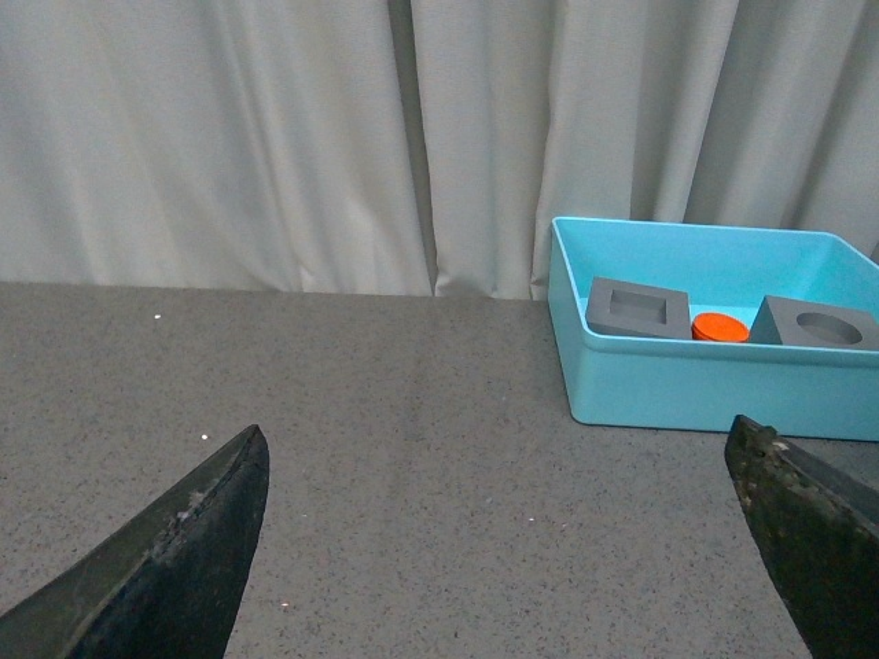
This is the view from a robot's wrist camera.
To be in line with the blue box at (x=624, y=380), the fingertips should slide 14.2 centimetres right.
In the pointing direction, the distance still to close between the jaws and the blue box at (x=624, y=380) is 29.2 centimetres.
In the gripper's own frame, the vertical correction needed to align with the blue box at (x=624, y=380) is 18.8 centimetres down.
